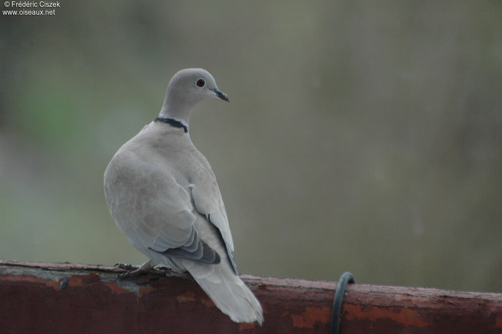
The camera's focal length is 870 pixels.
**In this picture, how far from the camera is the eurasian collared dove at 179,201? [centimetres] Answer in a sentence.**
From the lens, the eurasian collared dove at 179,201 is about 82.7 centimetres away.

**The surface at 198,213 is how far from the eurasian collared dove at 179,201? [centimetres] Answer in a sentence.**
The direct distance between the eurasian collared dove at 179,201 and the surface at 198,213 works out to 2.3 centimetres.

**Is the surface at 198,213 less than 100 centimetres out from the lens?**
Yes.

